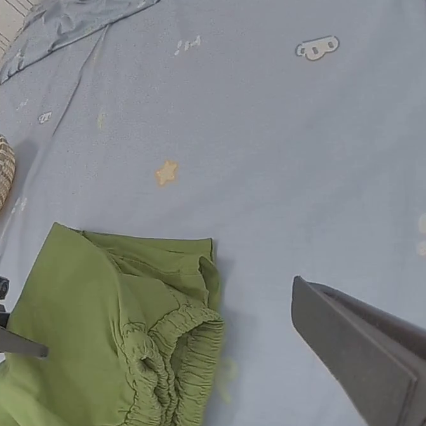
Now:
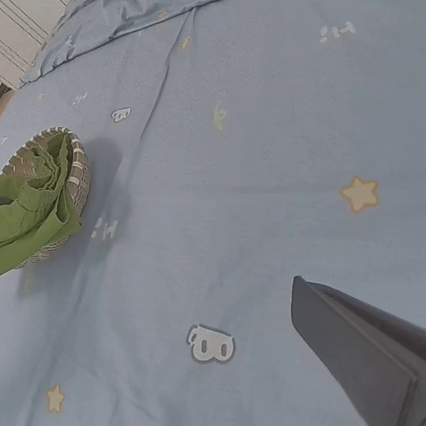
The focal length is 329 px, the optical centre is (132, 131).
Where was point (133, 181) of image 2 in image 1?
[42, 170]
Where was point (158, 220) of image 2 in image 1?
[51, 197]
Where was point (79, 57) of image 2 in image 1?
[28, 67]
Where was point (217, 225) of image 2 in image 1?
[82, 197]
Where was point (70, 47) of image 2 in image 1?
[19, 59]
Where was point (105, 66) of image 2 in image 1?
[43, 76]
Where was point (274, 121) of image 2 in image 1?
[131, 119]
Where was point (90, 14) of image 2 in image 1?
[35, 29]
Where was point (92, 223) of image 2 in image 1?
[13, 203]
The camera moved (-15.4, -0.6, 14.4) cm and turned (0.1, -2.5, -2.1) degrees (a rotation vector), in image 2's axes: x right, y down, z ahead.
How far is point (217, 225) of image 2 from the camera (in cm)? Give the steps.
Same point in image 1: (82, 197)
Lens distortion: small
Corrected for the turn = (82, 197) rotated by (-0.1, 2.5, 2.1) degrees = (94, 196)
Shift in x = 94 − 217 = -123 px
Pixels from centre = 94 − 132 = -38 px
Depth = (focal length × move right − pixels from centre × move ahead) / shift = (329 × (-15.4) − (-38) × 14.4) / (-123) = (-5066.6 − (-547.2)) / (-123) = -4519.4 / (-123) = 36.7 cm
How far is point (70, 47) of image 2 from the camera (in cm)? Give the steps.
Same point in image 1: (19, 59)
Lens distortion: too large to triangulate
Depth by eye ≈ 105.9 cm
